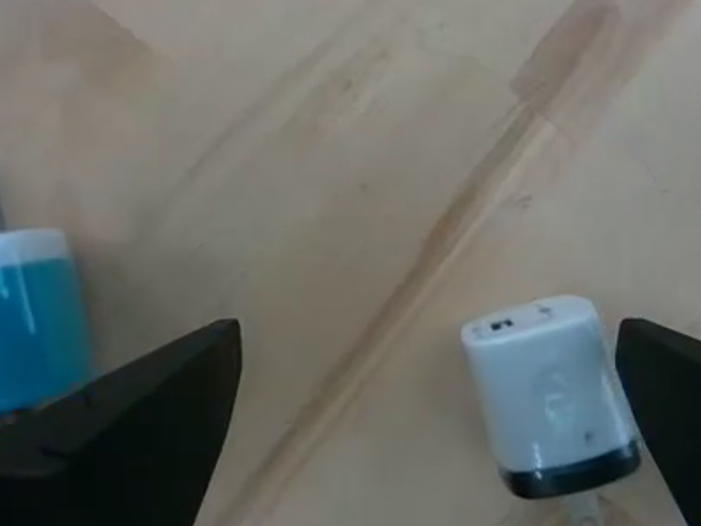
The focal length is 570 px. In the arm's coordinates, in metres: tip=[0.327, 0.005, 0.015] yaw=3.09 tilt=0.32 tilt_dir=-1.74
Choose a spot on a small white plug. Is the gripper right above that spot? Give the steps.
Small white plug: at (549, 397)
Going straight down, the gripper lands at: (418, 314)
Gap right in the image ≈ 0.023 m
Gap up in the image ≈ -0.012 m
Image right, in the arm's axes = (cos(yaw), sin(yaw)) = (cos(3.09), sin(3.09)) = (-0.999, 0.052)
Image up, in the arm's axes = (-sin(yaw), cos(yaw)) = (-0.052, -0.999)
Move = gap right × image right + gap up × image up = 0.023 × (-0.999, 0.052) + (-0.012) × (-0.052, -0.999) = (-0.022, 0.013) m
Target = tip + move = (0.327, 0.005) + (-0.022, 0.013) = (0.305, 0.018) m
Distance to move = √((-0.022)² + 0.013²) = 0.026 m
Lined up (within 0.02 m)? 0.026 ≥ 0.02, so no
